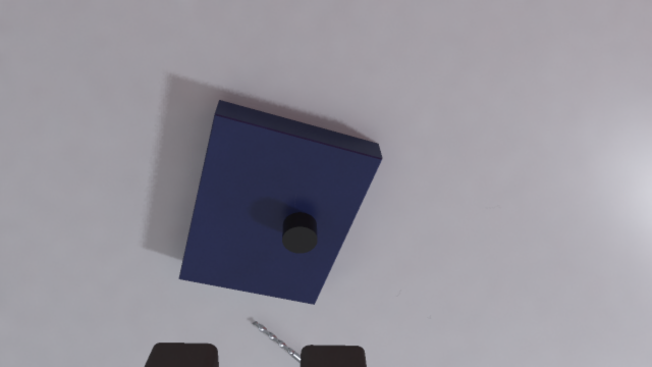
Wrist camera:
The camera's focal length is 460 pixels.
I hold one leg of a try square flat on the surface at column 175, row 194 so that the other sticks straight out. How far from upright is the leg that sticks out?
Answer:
0 deg.
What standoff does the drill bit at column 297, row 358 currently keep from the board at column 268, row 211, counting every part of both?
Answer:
0.032 meters.
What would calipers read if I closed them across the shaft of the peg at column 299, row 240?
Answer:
0.015 meters.
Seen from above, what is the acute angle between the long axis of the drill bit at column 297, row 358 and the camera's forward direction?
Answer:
31 deg.
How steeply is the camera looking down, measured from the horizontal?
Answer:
55 deg.
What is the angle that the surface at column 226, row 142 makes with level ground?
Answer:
0 deg.
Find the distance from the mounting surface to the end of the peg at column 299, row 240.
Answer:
0.010 meters.
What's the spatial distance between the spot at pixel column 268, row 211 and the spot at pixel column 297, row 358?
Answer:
0.117 meters.
